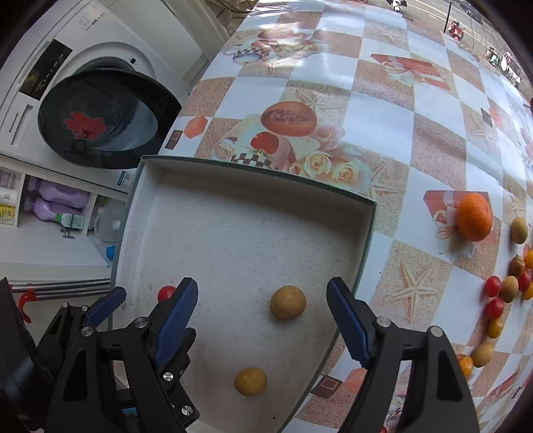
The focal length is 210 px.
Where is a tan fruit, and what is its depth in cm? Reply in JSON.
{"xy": [287, 302], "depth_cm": 12.8}
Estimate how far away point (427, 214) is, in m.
0.13
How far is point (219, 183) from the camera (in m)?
0.18
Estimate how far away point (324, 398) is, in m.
0.13
